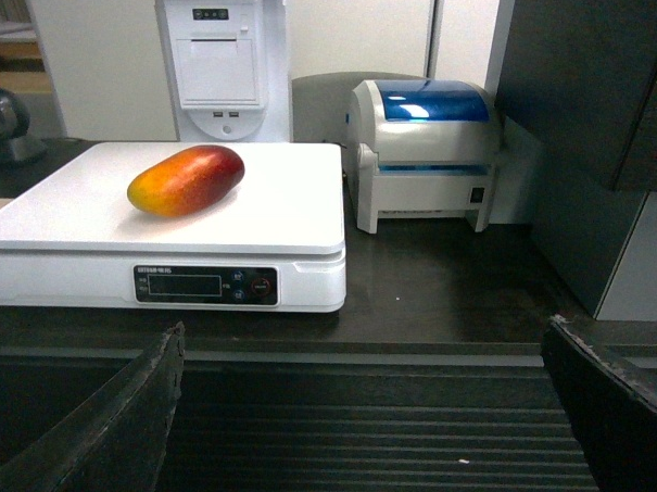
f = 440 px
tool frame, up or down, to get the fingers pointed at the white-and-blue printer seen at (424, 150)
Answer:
Down.
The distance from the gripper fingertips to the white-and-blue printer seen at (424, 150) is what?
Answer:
Roughly 44.8 cm.
